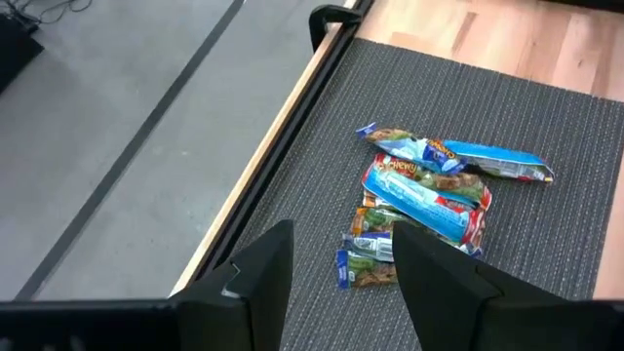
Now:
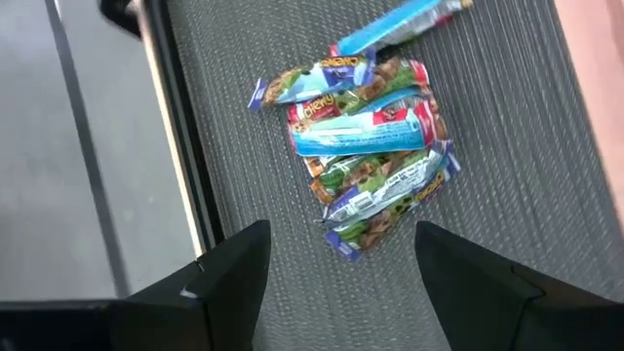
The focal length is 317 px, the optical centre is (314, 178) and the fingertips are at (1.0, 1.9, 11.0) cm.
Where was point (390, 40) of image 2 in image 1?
[481, 163]
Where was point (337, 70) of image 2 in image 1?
[436, 152]
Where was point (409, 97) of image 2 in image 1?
[469, 206]
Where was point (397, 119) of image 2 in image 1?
[453, 209]
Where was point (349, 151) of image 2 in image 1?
[402, 207]
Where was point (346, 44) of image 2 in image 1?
[450, 144]
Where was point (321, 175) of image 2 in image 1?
[370, 208]
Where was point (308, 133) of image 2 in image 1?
[385, 175]
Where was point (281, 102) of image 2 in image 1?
[378, 146]
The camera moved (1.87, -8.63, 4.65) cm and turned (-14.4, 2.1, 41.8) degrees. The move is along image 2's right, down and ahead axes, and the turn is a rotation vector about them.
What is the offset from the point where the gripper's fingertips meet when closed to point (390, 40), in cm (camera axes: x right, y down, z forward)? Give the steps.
In image 1: (481, 163)
Lens distortion: small
Without the rotation = (481, 163) rotated by (14.4, -2.1, -41.8) degrees = (396, -26)
Disparity in y = -26 - 40 = -66 px
Pixels from centre = -26 - 178 = -204 px
Depth = (focal length * move down - pixels from centre * move ahead) / disparity = (317 * (-8.63) - (-204) * 4.65) / (-66) = (-2735.71 - (-948.6)) / (-66) = -1787.11 / (-66) = 27.1 cm
Right of the camera = (x - centre x) * depth / focal length = (390 - 314) * 27.1 / 317 = 6.5 cm
Down from the camera = (y - centre y) * depth / focal length = (40 - 178) * 27.1 / 317 = -11.8 cm
From the fingertips = (right, down, depth) - fingertips = (6.5, -11.8, 27.1) - (1.0, 1.9, 11.0) = (5.5, -13.7, 16.1) cm
Between the fingers? no
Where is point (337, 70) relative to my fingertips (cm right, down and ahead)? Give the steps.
In image 1: (436, 152)
Lens distortion: small
Without the rotation = (436, 152) rotated by (14.4, -2.1, -41.8) degrees = (353, -2)
Disparity in y = -2 - 70 = -72 px
Pixels from centre = -2 - 178 = -180 px
Depth = (focal length * move down - pixels from centre * move ahead) / disparity = (317 * (-8.63) - (-180) * 4.65) / (-72) = (-2735.71 - (-837)) / (-72) = -1898.71 / (-72) = 26.4 cm
Right of the camera = (x - centre x) * depth / focal length = (337 - 314) * 26.4 / 317 = 1.9 cm
Down from the camera = (y - centre y) * depth / focal length = (70 - 178) * 26.4 / 317 = -9.0 cm
From the fingertips = (right, down, depth) - fingertips = (1.9, -9.0, 26.4) - (1.0, 1.9, 11.0) = (0.9, -10.9, 15.4) cm
Between the fingers? no
